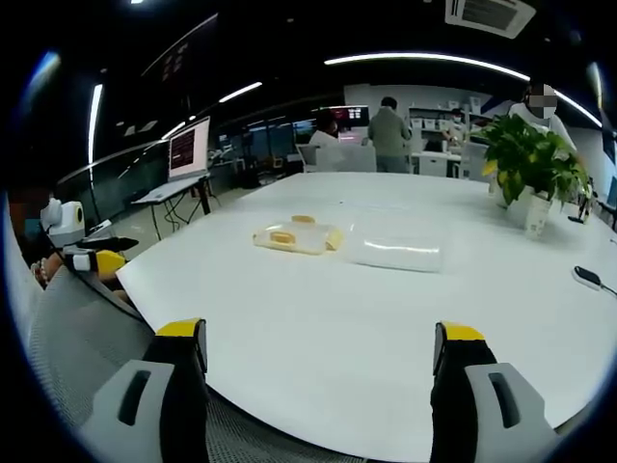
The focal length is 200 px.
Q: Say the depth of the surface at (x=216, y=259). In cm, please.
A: That's 40.5 cm.
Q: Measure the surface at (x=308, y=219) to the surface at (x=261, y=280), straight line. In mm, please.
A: Roughly 197 mm.
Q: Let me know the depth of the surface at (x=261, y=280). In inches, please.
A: 13.0 in or so.
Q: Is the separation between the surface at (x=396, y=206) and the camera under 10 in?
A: no
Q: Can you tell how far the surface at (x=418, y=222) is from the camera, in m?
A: 0.469 m or so.
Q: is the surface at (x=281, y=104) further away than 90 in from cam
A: yes
